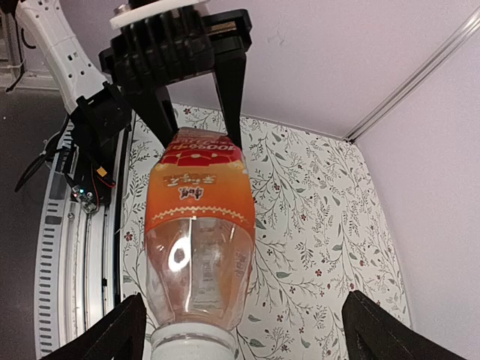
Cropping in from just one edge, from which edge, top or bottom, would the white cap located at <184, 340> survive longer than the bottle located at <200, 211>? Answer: top
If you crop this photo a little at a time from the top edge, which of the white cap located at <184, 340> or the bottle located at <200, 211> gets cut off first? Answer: the bottle
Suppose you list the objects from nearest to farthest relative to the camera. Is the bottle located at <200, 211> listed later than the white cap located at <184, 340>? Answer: yes
